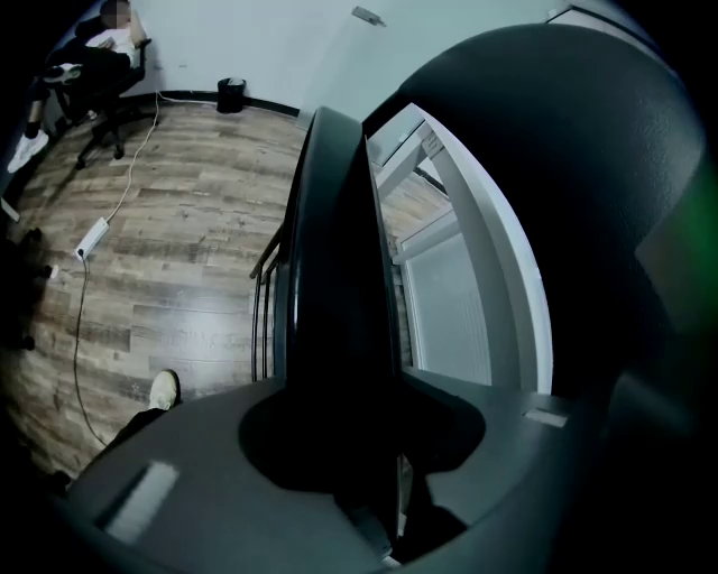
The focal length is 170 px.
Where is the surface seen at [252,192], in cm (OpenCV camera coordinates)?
(-56.9, -50.9, 77.5)

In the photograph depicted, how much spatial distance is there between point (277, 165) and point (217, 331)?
1.015m

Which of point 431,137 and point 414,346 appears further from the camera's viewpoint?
point 414,346

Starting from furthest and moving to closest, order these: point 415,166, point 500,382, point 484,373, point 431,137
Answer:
1. point 484,373
2. point 415,166
3. point 431,137
4. point 500,382

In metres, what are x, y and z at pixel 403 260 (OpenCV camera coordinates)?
(0.314, -0.166, 1.122)

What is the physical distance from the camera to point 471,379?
681 millimetres

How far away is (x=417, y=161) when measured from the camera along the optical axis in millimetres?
390

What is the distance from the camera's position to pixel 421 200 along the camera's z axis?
5.496ft

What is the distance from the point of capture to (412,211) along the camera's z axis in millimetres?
1497

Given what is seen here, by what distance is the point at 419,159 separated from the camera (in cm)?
38.3

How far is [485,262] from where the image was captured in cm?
21.5

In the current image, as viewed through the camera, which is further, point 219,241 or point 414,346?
point 414,346

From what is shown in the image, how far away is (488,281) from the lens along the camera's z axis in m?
0.209

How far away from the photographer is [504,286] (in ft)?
0.590

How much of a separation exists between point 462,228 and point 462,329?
698 mm

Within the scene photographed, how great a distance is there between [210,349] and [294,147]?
136.5 centimetres

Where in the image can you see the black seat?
(337, 279)

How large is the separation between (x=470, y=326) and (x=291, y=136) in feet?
5.786
